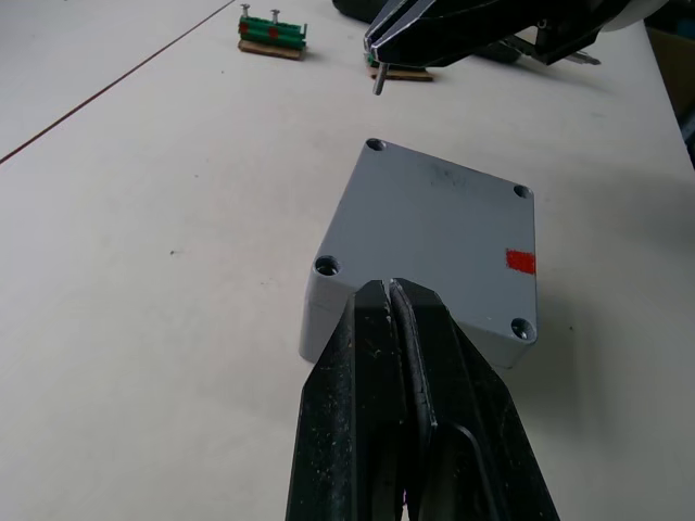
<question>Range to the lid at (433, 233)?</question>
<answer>Close to 14.8 cm.</answer>
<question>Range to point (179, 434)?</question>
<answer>Close to 14.4 cm.</answer>
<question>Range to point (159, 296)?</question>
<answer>Close to 17.8 cm.</answer>
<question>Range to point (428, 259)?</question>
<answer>Close to 14.0 cm.</answer>
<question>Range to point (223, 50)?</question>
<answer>Close to 30.8 cm.</answer>
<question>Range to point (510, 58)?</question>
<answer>Close to 36.8 cm.</answer>
